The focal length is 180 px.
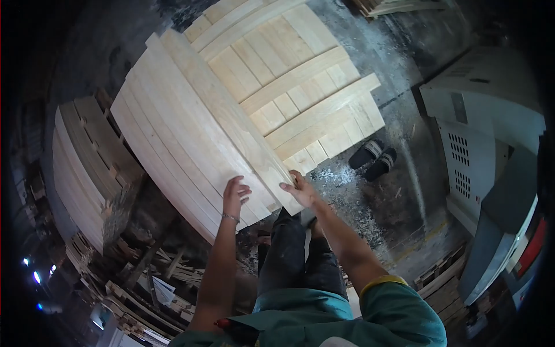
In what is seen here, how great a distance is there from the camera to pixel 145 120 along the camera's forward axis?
0.512m

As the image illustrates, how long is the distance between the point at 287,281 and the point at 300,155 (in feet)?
1.507

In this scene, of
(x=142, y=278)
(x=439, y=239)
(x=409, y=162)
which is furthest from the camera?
(x=439, y=239)

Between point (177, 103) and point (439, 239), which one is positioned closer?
point (177, 103)

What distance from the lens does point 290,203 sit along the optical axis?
566 millimetres

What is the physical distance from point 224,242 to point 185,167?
0.345 meters

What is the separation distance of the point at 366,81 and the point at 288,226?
64.0 cm

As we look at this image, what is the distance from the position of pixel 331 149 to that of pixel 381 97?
0.570 m

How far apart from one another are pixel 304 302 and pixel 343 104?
0.657 meters

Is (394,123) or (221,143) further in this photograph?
(394,123)

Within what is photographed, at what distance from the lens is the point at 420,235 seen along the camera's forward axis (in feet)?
4.071

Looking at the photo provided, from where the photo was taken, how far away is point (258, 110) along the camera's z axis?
625mm

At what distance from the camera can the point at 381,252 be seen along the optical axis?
1319 mm

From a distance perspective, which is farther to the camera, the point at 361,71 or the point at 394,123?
the point at 394,123

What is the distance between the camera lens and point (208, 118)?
521 millimetres

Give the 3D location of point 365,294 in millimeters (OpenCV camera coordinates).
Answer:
(149, 205, 232)

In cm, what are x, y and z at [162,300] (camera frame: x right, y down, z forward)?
(-78.3, 82.8, 76.2)

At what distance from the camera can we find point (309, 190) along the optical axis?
54.4 cm

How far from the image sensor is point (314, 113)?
0.611 metres

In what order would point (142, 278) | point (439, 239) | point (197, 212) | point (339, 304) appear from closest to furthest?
point (339, 304) < point (197, 212) < point (142, 278) < point (439, 239)

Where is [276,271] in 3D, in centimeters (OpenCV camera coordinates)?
(-1.1, 30.8, 52.2)

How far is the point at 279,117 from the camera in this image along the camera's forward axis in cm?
63.2

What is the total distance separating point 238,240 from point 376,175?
1135mm
